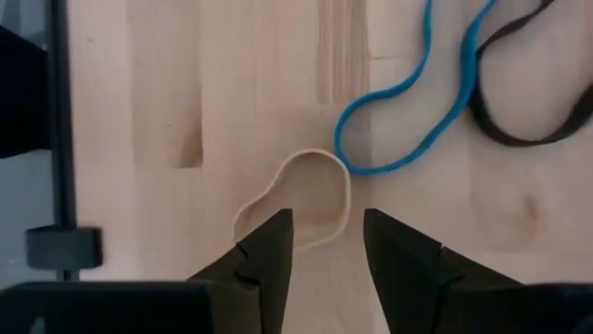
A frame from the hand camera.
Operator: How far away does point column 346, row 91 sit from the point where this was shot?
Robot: 150 millimeters
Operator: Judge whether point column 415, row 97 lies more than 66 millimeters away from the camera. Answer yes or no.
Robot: yes
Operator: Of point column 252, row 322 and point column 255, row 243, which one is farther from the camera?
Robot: point column 255, row 243
